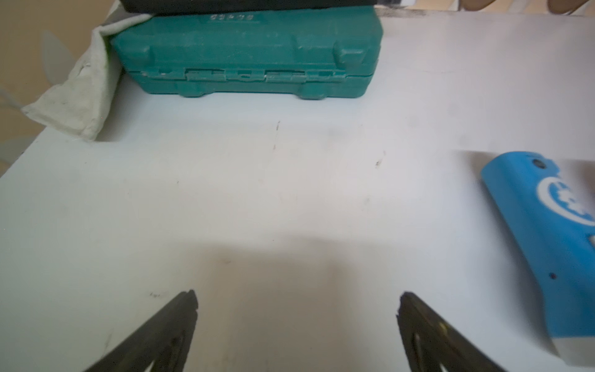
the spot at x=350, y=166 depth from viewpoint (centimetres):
18
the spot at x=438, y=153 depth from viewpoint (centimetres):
18
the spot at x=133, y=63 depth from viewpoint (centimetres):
19
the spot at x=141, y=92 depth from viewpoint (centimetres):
22
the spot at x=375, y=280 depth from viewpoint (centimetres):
13
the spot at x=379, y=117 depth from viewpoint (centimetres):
20
